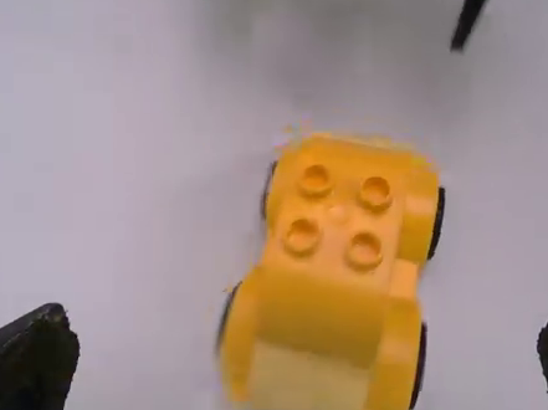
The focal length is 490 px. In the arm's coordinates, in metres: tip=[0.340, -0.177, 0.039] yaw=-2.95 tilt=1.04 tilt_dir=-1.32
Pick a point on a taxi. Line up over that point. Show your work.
Taxi: pixel (332, 283)
Going straight down, the gripper lands at: (324, 371)
Offset right in the picture ≈ 0.004 m
Offset up in the picture ≈ 0.019 m
Picture right, in the arm's axes = (cos(yaw), sin(yaw)) = (cos(-2.95), sin(-2.95)) = (-0.982, -0.190)
Picture up, in the arm's axes = (-sin(yaw), cos(yaw)) = (0.190, -0.982)
Move = offset right · picture right + offset up · picture up = 0.004 · (-0.982, -0.190) + 0.019 · (0.190, -0.982) = (0.000, -0.019) m
New position = tip + move = (0.340, -0.177) + (0.000, -0.019) = (0.340, -0.196) m
Length of the move = √(0.000² + (-0.019)²) = 0.019 m
Lined up to begin with (within 0.02 m)? 0.019 < 0.02, so yes
